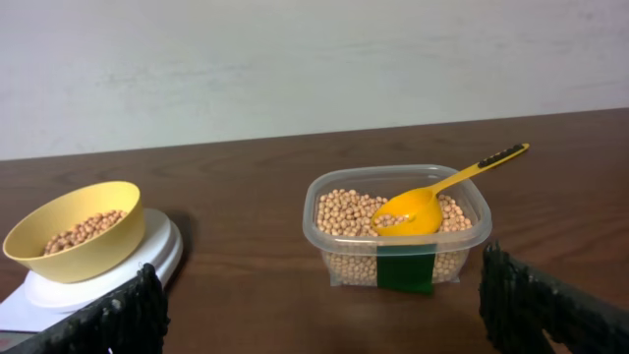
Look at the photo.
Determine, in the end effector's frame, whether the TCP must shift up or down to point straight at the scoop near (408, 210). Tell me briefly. Move down.
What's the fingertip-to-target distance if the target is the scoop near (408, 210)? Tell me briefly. 22.9 centimeters away.
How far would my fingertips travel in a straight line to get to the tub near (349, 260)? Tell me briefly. About 18.3 centimeters straight-line.
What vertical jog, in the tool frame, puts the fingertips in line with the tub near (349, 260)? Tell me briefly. It's 10.7 centimeters down in the gripper's frame.
